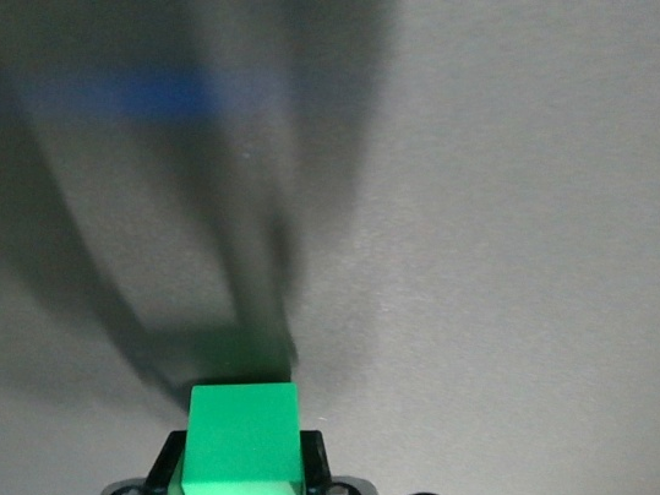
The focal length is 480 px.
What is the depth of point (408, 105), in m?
0.099
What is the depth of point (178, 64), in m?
0.091
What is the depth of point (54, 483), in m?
0.199
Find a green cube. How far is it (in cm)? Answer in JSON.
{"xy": [245, 457], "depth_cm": 13.8}
